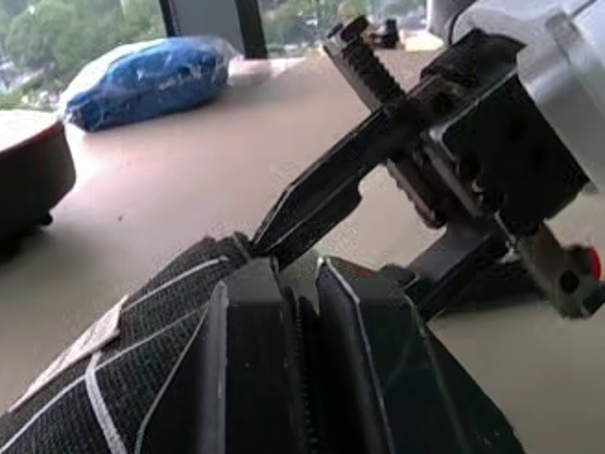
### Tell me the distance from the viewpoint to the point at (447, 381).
Around 70mm.

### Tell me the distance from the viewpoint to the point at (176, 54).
Around 668mm.

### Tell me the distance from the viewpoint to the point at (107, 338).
Around 132mm.

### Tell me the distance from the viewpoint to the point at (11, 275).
Around 394mm.

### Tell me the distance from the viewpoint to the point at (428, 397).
Around 68mm.

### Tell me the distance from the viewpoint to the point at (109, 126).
Around 670mm.

